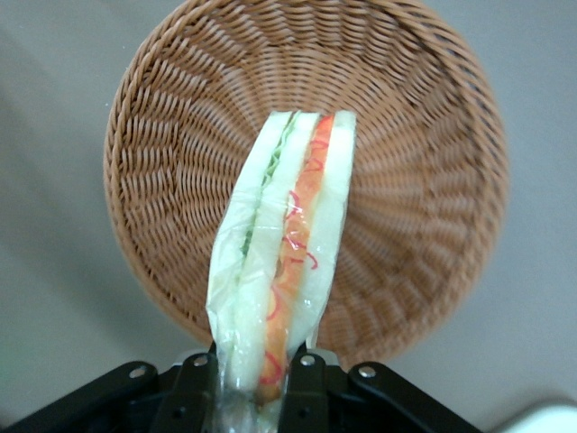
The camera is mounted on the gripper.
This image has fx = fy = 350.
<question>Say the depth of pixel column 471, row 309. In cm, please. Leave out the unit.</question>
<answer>29.8</answer>
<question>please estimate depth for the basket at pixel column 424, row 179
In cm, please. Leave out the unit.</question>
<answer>27.1</answer>
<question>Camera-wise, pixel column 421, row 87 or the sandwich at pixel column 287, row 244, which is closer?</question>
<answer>sandwich at pixel column 287, row 244</answer>
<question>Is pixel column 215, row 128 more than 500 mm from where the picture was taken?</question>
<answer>no</answer>
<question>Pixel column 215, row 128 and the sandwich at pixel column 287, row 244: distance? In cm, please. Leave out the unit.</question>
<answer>18.1</answer>
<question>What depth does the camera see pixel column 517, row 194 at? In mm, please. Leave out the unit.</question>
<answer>273</answer>
